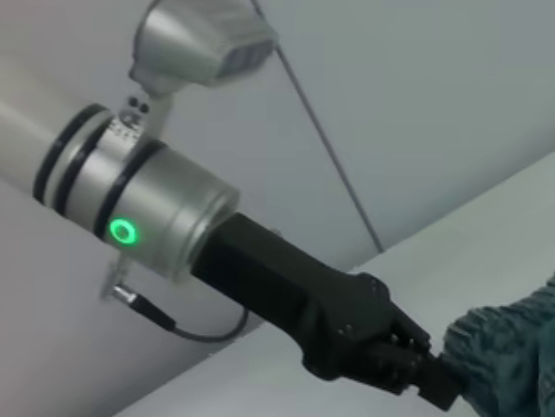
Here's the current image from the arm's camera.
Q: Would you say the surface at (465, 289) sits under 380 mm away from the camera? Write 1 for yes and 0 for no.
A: 0
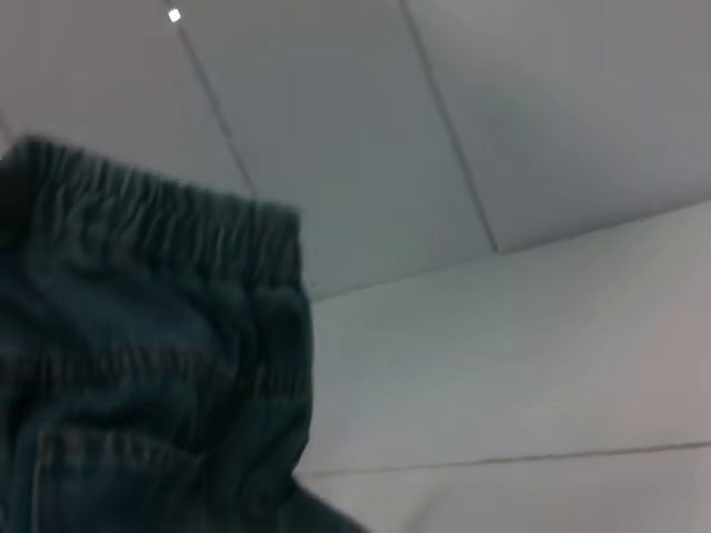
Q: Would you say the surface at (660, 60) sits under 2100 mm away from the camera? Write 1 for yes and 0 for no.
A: 1
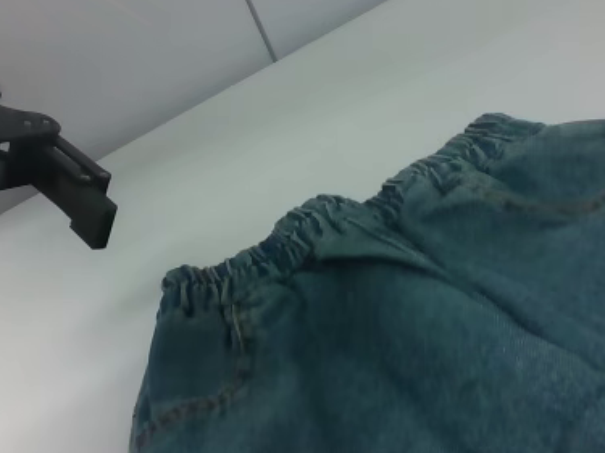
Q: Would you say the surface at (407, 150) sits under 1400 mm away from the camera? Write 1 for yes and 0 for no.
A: 1
